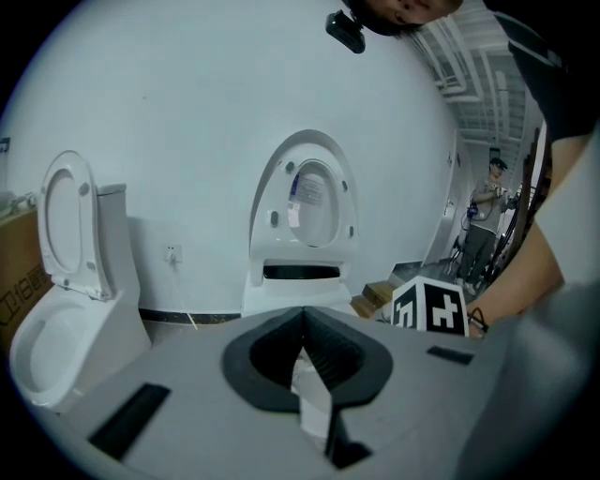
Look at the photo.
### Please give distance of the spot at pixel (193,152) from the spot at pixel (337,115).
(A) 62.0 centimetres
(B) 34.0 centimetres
(A) 62.0 centimetres

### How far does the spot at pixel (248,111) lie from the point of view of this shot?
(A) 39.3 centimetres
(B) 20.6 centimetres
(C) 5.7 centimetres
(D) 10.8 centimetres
(A) 39.3 centimetres

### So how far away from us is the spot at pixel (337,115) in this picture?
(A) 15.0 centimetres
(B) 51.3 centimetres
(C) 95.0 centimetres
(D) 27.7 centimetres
(B) 51.3 centimetres

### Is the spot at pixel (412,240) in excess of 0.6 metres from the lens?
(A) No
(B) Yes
(B) Yes

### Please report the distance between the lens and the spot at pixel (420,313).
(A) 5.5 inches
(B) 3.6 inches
(B) 3.6 inches

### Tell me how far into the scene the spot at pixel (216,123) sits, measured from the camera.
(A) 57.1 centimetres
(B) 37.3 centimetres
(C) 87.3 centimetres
(B) 37.3 centimetres

